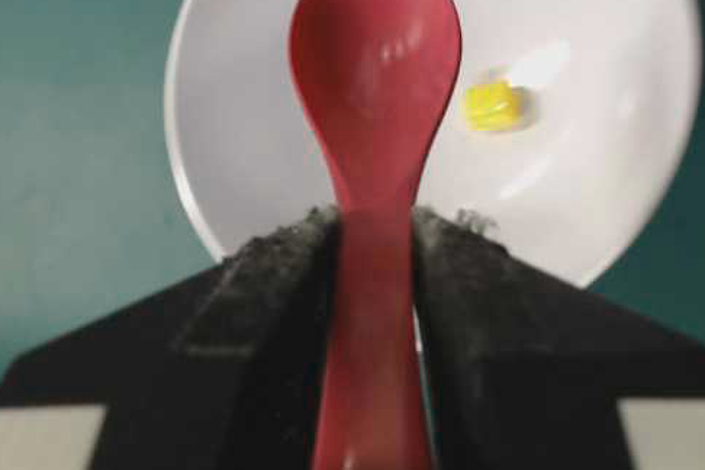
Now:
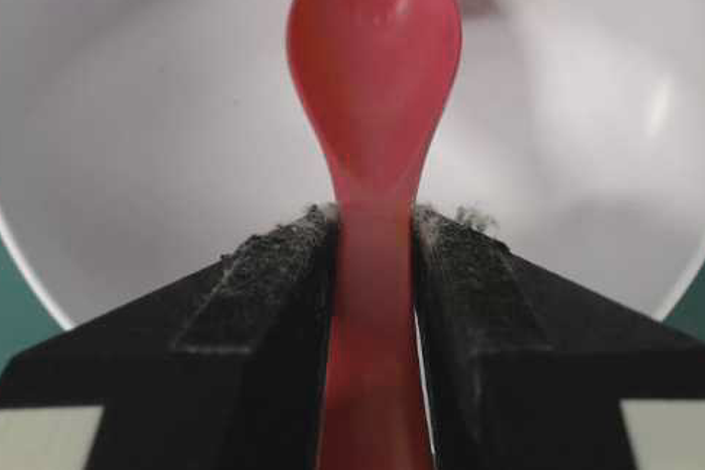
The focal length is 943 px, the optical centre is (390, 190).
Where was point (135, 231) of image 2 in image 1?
[295, 191]
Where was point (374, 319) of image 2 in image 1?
moved
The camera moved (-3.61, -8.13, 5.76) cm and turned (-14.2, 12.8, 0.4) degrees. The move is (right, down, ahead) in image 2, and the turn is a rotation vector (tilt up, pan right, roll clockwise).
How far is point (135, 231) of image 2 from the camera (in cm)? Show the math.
Same point in image 1: (295, 191)
Lens distortion: small
Corrected for the turn = (295, 191) rotated by (14.2, -12.8, -0.4) degrees = (65, -53)
Shift in y = -53 − 231 = -284 px
Pixels from centre = -53 − 190 = -243 px
Depth = (focal length × move down − pixels from centre × move ahead) / shift = (943 × (-8.13) − (-243) × 5.76) / (-284) = (-7666.59 − (-1399.68)) / (-284) = -6266.91 / (-284) = 22.1 cm
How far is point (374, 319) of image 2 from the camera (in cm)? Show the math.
Same point in image 1: it moved, so can't triangulate
Depth ≈ 15.6 cm
